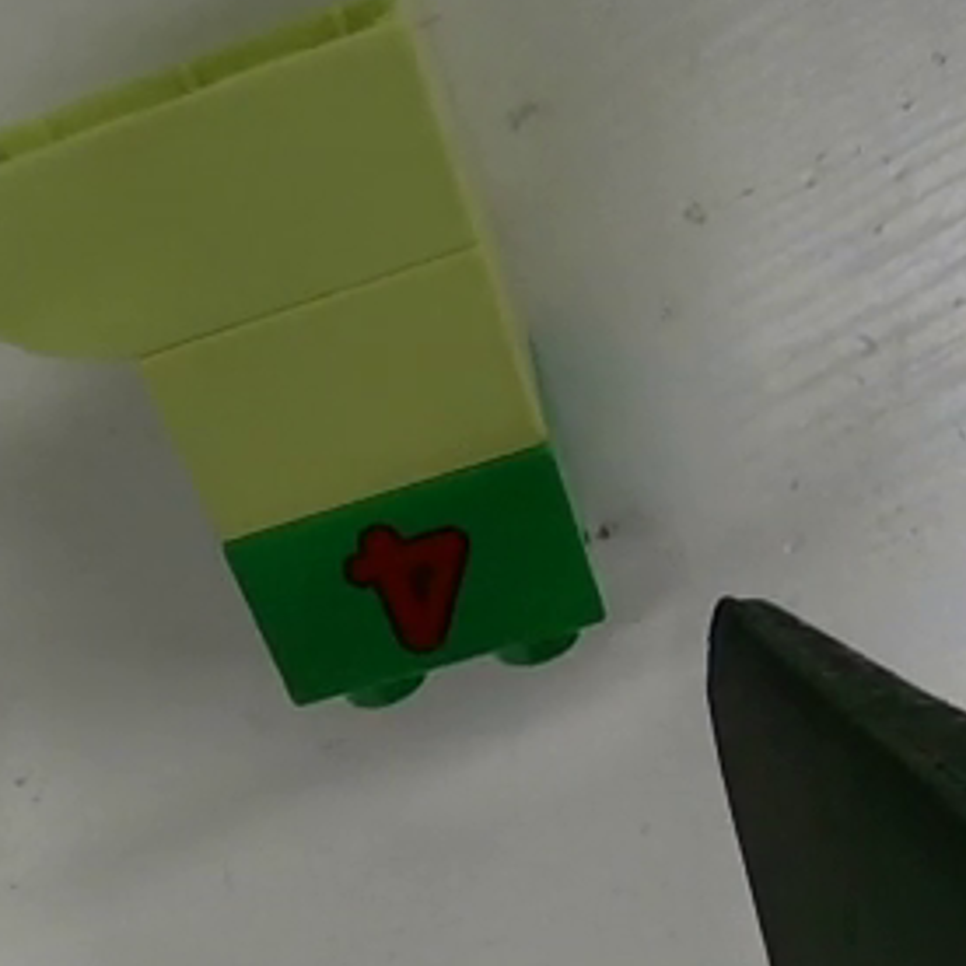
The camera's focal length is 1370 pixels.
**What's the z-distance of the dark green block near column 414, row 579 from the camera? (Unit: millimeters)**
132

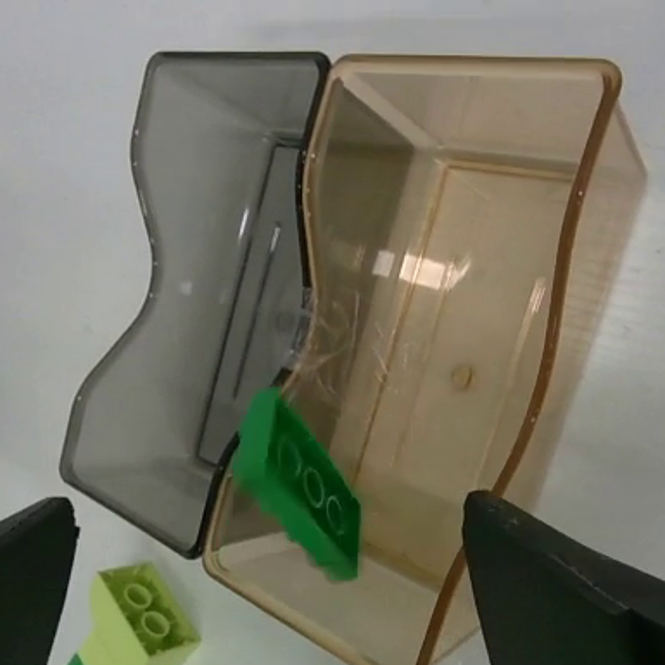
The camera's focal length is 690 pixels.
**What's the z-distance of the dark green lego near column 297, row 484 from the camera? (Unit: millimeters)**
207

